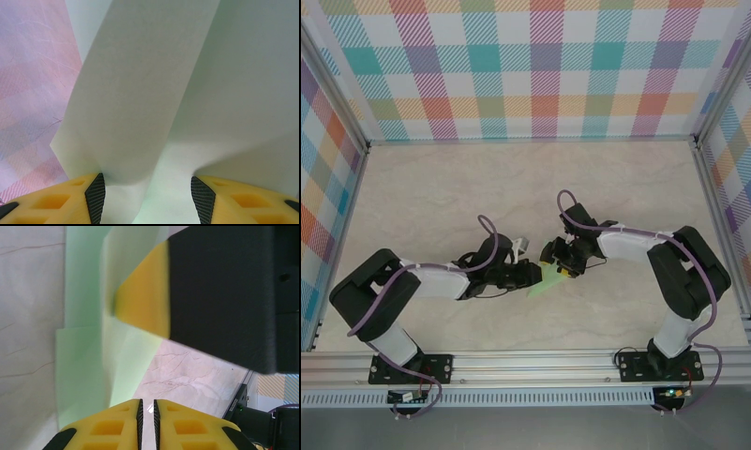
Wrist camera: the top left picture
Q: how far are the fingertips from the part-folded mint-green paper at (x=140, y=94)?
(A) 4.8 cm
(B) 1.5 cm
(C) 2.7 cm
A
